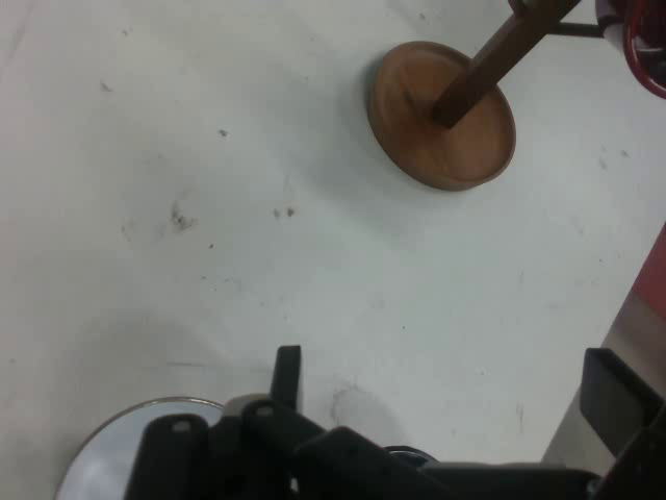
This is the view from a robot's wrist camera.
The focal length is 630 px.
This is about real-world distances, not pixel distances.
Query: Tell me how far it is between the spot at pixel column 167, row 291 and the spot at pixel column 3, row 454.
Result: 133 mm
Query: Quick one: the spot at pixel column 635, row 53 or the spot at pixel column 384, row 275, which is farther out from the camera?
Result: the spot at pixel column 384, row 275
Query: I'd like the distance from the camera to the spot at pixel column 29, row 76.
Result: 444 mm
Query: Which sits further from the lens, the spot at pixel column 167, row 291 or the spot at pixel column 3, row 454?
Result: the spot at pixel column 167, row 291
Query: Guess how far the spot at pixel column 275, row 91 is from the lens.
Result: 528 mm
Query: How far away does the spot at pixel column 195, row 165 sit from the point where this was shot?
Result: 471 mm
